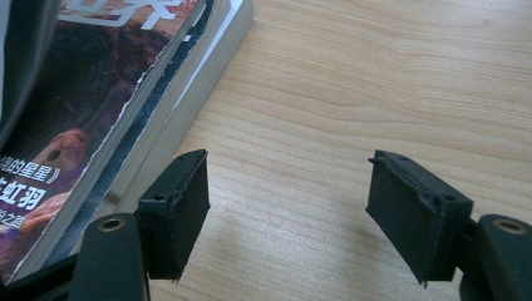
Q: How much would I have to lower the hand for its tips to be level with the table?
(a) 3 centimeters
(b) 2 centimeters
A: b
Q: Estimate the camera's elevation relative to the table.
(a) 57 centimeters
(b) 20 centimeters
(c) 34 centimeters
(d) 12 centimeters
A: d
